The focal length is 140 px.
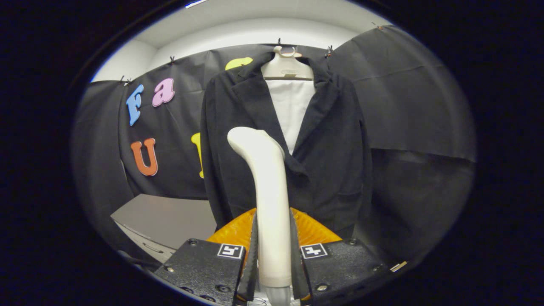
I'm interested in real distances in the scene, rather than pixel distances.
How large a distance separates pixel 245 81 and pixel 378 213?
0.82 m

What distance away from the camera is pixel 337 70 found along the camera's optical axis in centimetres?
56.5

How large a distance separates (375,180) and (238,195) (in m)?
0.58

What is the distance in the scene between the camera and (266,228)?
0.327 feet

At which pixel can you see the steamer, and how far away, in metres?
(267,191), 0.120 metres

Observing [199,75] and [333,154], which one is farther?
[199,75]

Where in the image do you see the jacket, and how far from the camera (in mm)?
[331, 161], 295 mm

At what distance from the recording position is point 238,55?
2.015 feet

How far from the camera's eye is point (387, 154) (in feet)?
1.36

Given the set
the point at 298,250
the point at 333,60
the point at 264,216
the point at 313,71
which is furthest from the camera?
the point at 333,60

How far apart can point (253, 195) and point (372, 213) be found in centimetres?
66.7

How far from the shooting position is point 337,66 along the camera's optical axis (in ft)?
1.82

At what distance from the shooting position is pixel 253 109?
248 mm

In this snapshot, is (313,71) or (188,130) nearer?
(313,71)

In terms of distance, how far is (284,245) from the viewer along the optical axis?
0.292 feet

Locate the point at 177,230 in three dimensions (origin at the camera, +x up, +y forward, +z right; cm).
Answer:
(-26.9, 26.8, -30.4)

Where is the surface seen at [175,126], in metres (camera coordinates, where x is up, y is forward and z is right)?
(0.192, 0.646, -0.605)

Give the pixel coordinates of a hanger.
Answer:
(286,68)

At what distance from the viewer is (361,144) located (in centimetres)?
31.1

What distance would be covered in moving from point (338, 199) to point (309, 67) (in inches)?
15.57
